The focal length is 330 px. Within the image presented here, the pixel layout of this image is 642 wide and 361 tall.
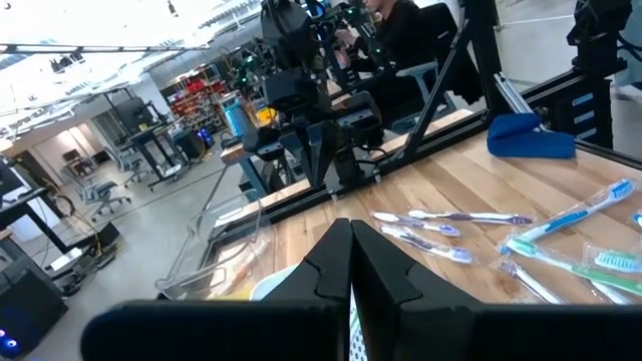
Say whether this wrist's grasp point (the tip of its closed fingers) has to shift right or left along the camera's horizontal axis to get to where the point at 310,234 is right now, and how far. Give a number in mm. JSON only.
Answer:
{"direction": "left", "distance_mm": 37}

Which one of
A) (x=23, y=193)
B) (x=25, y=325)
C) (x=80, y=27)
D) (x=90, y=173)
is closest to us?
(x=25, y=325)

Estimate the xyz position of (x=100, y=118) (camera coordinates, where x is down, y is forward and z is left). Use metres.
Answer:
(-1.049, 5.218, 3.614)

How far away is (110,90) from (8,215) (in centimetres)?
260.6

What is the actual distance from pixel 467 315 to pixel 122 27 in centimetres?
625.4

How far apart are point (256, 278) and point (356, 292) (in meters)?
0.557

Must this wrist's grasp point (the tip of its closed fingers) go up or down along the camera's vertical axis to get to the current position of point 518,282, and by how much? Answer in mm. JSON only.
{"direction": "down", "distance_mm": 95}

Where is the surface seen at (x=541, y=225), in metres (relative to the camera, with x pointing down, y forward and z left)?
(0.055, 0.428, -0.289)

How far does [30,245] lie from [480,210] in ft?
17.295

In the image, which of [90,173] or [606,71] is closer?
[606,71]

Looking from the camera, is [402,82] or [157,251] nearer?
[402,82]

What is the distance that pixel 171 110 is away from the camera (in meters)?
5.514

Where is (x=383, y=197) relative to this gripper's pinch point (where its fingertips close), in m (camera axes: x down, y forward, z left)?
(0.009, 0.568, -0.115)

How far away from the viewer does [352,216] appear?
26.26 inches

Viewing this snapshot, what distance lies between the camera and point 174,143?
563.3 cm

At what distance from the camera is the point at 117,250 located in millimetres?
4073

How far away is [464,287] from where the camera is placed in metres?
0.400

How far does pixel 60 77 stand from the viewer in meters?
4.814

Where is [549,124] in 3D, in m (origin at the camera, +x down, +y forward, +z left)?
(-0.135, 0.738, -0.518)

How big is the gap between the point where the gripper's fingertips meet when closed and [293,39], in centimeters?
35.2

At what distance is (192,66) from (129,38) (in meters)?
0.962

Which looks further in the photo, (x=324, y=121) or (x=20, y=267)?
(x=20, y=267)

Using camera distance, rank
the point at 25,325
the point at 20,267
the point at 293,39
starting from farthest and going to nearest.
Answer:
the point at 20,267 → the point at 25,325 → the point at 293,39

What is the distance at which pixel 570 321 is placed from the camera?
0.034m

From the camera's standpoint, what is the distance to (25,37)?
401.7 centimetres

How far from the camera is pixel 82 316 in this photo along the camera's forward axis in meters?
2.908

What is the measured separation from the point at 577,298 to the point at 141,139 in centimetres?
620.1
